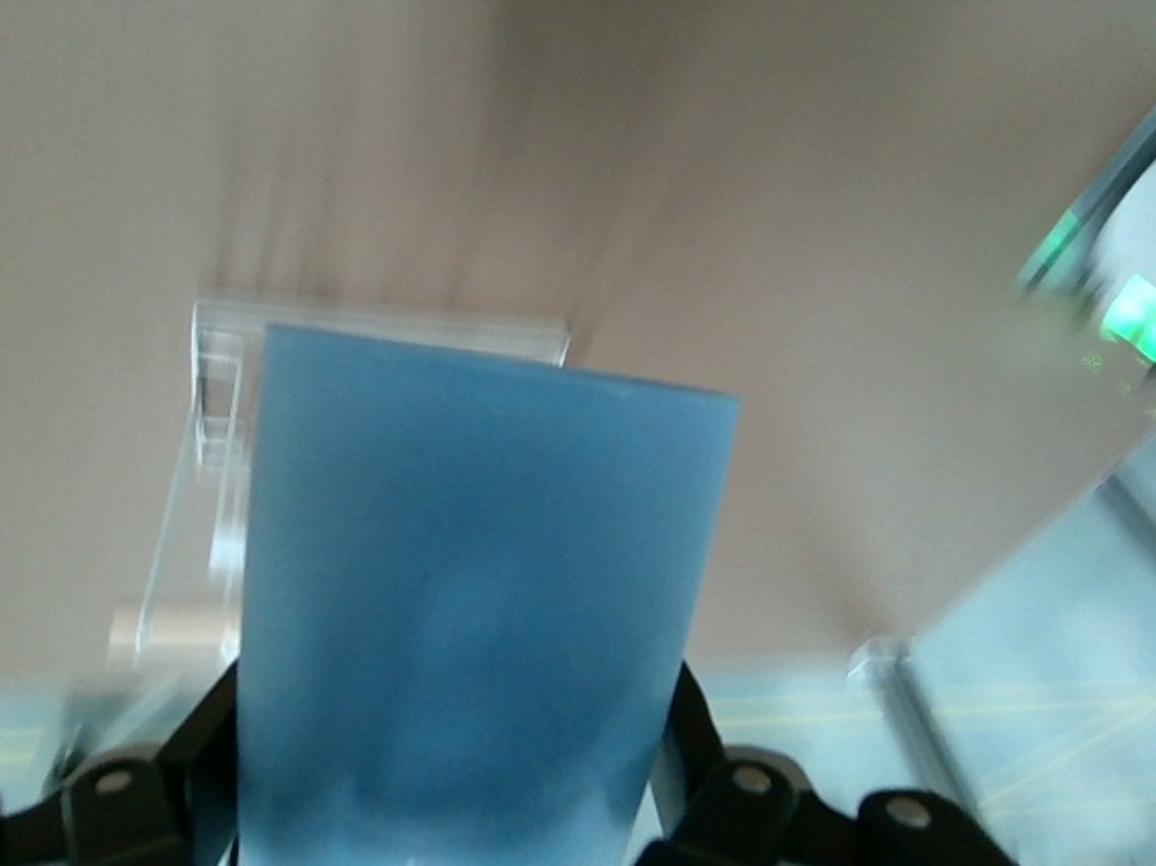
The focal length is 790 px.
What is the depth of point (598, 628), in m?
0.105
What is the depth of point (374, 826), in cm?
10.7
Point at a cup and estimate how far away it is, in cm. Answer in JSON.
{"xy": [474, 602], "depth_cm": 10.1}
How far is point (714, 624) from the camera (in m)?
0.844
